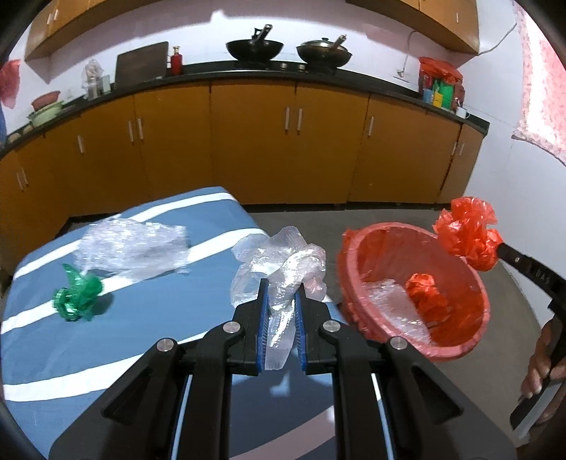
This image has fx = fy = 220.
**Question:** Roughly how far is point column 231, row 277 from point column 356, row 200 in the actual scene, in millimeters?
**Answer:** About 1156 mm

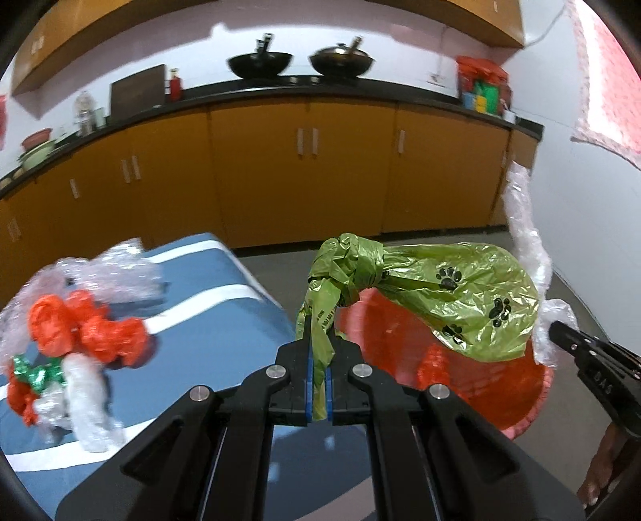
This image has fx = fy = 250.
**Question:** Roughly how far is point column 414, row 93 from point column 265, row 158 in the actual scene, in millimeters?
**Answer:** About 1160 mm

